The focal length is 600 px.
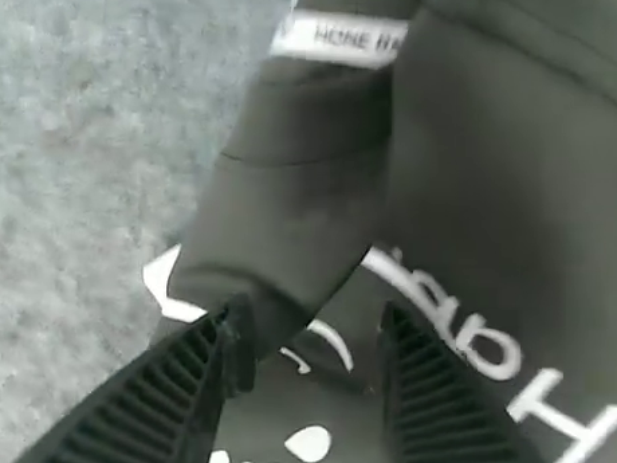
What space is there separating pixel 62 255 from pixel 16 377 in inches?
1.99

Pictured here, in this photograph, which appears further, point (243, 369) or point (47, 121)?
point (47, 121)

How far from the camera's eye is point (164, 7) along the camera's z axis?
0.604 feet

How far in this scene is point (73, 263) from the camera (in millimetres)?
206

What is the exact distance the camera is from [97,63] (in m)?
0.188

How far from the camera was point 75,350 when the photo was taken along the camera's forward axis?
215 mm

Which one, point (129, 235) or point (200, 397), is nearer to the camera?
point (200, 397)

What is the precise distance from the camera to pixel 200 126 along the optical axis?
19.5 centimetres

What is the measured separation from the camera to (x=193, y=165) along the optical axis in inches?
7.80

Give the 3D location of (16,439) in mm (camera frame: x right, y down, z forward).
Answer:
(-108, 77, 225)

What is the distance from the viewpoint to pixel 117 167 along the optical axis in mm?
197

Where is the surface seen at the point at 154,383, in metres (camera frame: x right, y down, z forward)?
(-0.026, 0.026, 0.104)

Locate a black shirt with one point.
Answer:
(499, 168)

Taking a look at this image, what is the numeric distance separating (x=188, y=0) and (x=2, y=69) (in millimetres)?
62

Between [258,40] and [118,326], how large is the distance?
109mm

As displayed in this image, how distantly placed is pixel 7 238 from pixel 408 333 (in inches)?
5.81

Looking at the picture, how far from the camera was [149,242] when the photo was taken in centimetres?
20.5

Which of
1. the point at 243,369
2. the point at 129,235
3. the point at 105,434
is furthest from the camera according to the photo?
the point at 129,235
